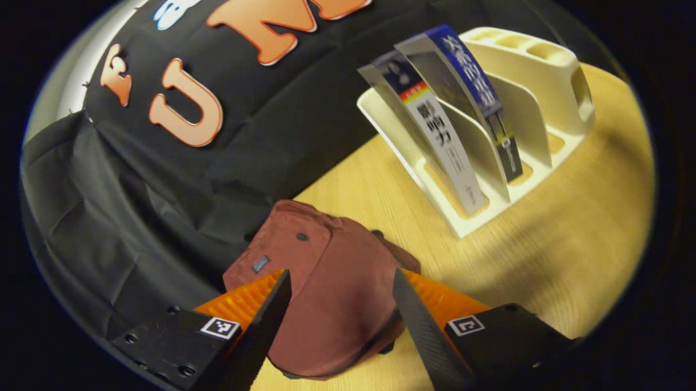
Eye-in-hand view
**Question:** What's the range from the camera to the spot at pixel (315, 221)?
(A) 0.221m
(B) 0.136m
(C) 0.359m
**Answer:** C

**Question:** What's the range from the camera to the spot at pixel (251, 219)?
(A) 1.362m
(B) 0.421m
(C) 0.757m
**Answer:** C

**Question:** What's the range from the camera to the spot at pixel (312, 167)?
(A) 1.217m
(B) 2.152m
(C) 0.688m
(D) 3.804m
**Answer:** C

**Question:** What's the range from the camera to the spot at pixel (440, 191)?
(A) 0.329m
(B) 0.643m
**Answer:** A

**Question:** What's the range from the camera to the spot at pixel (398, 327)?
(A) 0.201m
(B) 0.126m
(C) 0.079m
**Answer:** A

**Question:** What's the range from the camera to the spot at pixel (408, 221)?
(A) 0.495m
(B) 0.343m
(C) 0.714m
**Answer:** B

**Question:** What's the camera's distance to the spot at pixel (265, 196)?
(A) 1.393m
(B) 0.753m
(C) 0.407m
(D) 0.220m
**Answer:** B

